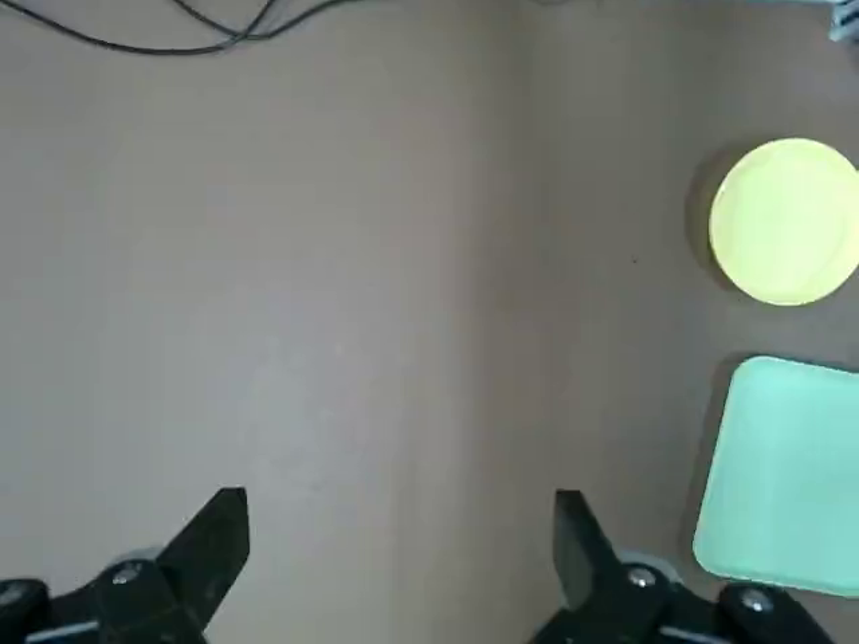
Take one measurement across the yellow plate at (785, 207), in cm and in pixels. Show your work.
Physical size ≈ 18.5 cm
Opposite edges: (784, 140), (784, 305)
Apparent size = 305 - 140 = 165 px
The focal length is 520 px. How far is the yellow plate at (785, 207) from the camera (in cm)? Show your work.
Depth = focal length · physical size / apparent size = 520 · 18.5 / 165 = 58.3 cm
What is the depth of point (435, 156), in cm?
58.0
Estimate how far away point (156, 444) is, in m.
0.589
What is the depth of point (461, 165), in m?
0.582
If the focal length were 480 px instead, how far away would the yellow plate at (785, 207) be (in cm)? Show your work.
Depth = focal length · physical size / apparent size = 480 · 18.5 / 165 = 53.8 cm
